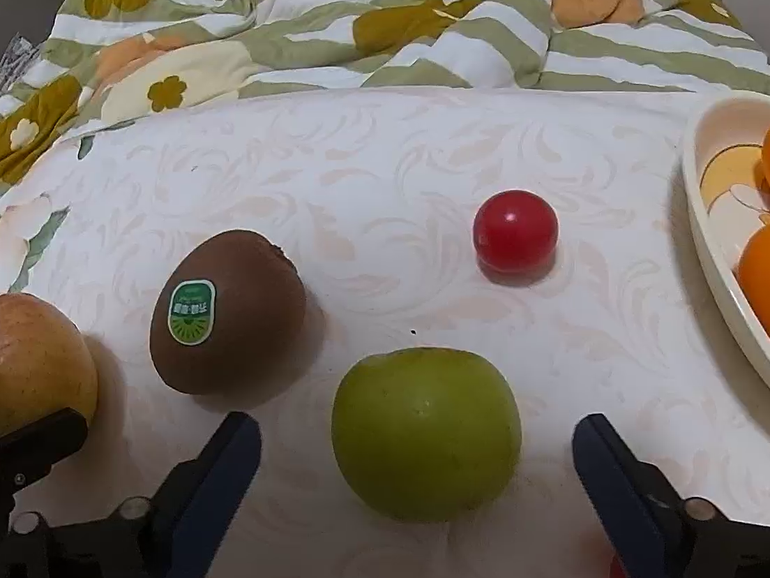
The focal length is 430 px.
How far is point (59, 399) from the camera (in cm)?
11.6
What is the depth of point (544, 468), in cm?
13.1
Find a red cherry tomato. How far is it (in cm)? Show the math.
Pixel: (515, 230)
Endpoints: (473, 237), (558, 237)
Size in pixels = 558 − 473 = 85 px
Real size ≈ 3.1 cm
Distance = focal length × real size ÷ size in pixels = 430 × 3.1 ÷ 85 = 15.7 cm
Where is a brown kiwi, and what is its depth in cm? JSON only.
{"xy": [232, 310], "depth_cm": 12.3}
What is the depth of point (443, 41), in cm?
41.9
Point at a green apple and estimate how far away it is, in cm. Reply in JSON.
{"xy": [424, 432], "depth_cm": 9.3}
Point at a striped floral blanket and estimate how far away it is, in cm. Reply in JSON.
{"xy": [344, 24], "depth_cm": 53.5}
